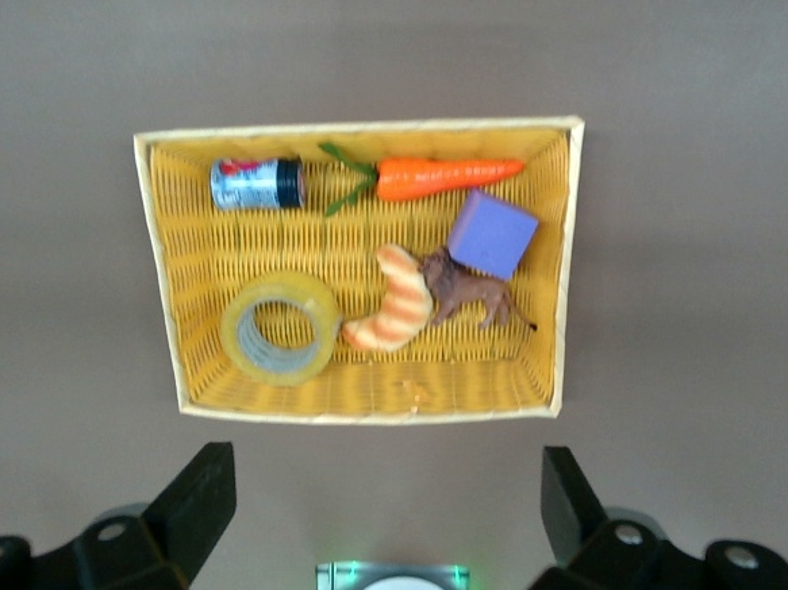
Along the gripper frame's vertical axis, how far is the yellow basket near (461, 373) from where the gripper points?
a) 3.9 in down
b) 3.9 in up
a

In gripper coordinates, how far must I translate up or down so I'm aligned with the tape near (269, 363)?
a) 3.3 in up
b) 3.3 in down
b

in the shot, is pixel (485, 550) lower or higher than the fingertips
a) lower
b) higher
a

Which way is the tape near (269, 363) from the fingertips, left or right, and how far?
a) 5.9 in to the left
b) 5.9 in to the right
a

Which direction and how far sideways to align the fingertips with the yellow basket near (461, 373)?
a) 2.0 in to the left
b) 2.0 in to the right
b

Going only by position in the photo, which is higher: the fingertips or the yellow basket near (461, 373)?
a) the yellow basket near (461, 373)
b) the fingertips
a

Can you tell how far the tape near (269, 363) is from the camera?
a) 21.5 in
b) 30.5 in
a

